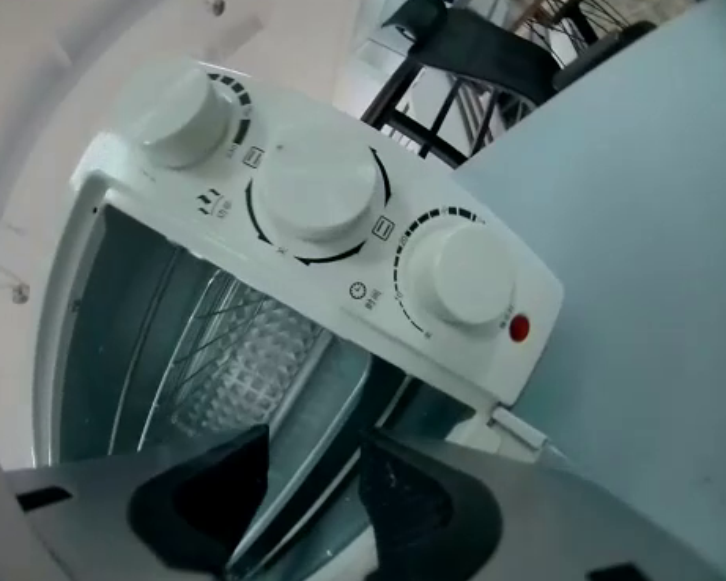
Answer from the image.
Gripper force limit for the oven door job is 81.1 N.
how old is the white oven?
Can't tell the oven's age from a photo.
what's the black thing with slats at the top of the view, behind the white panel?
Looks like a black chair.
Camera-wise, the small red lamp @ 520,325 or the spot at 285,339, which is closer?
the small red lamp @ 520,325
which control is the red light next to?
The rightmost white knob.
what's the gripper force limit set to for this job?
81.1 N
